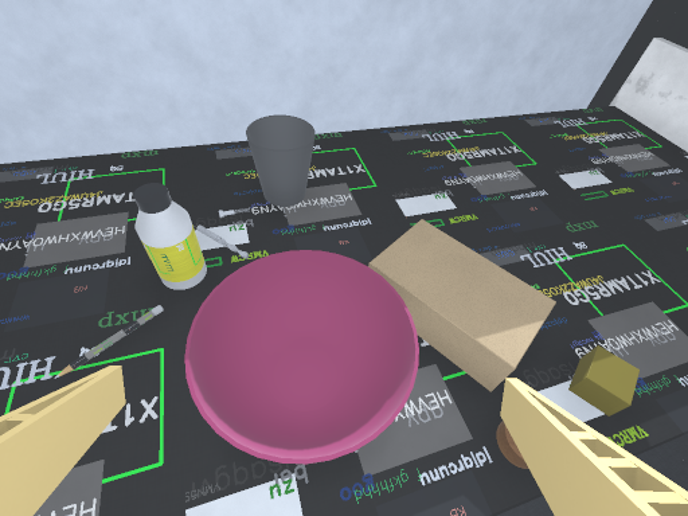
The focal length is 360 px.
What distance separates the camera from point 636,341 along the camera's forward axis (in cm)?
41.5

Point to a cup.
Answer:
(281, 165)

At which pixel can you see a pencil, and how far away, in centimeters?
(110, 340), 35.9 centimeters

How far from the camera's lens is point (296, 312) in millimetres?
387

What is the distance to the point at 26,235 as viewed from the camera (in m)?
0.447

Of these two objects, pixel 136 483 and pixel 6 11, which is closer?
pixel 136 483

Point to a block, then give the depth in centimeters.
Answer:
(605, 380), 34.5 centimeters

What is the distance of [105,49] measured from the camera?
52.9 centimetres

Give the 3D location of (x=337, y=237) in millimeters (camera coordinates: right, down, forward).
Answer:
(-8, -28, 488)

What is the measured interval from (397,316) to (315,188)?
0.283 metres

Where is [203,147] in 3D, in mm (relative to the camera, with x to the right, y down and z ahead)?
(-236, -186, 600)

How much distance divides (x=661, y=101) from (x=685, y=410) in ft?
2.261

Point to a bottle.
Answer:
(168, 237)

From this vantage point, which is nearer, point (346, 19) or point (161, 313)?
point (161, 313)

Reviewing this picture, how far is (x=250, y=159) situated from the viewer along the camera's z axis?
58.8 cm

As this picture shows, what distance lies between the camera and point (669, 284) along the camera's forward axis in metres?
0.479

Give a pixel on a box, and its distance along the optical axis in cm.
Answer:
(464, 303), 36.1 cm

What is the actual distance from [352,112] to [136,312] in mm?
549

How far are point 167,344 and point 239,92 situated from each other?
1.526 ft

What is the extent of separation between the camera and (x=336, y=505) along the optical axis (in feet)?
0.952

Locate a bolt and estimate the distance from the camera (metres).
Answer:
[230, 212], 0.493 metres

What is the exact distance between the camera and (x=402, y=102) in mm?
746

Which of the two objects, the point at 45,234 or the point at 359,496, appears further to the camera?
the point at 45,234
